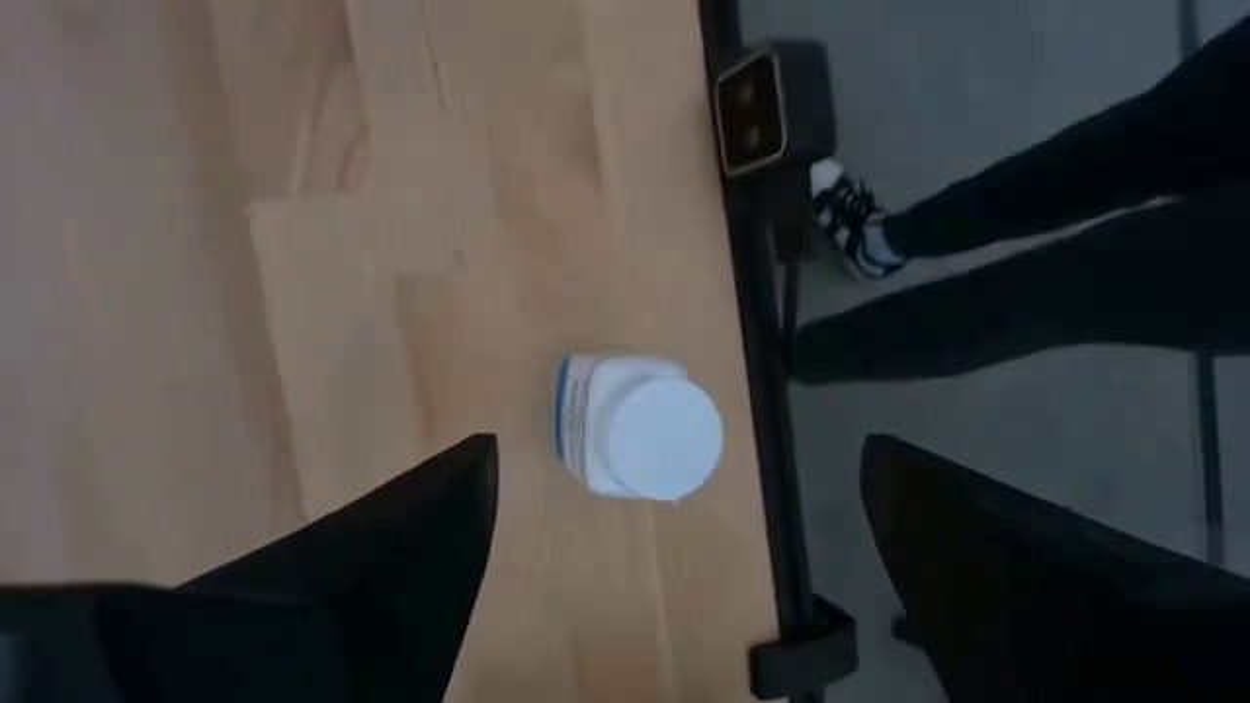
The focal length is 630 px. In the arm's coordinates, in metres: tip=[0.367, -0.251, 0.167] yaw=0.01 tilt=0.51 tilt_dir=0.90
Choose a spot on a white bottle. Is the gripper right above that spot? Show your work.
White bottle: pixel (635, 424)
Where the gripper would land: (521, 418)
Gap right in the picture ≈ 0.022 m
Gap up in the picture ≈ 0.002 m
Picture right, in the arm's axes = (cos(yaw), sin(yaw)) = (cos(0.01), sin(0.01)) = (1.000, 0.010)
Picture up, in the arm's axes = (-sin(yaw), cos(yaw)) = (-0.010, 1.000)
Move = gap right · picture right + gap up · picture up = 0.022 · (1.000, 0.010) + 0.002 · (-0.010, 1.000) = (0.022, 0.002) m
New position = tip + move = (0.367, -0.251) + (0.022, 0.002) = (0.389, -0.249) m
Length of the move = √(0.022² + 0.002²) = 0.022 m
Lined up (within 0.02 m)? 0.022 ≥ 0.02, so no
